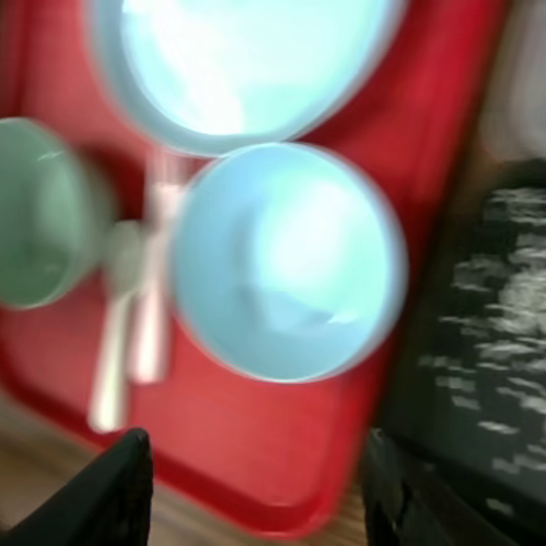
Operator: Looking down the gripper's axis, how far ahead of the tips is the red tray located at 255,440? Give it in millimetres.
Robot: Something like 171 mm.
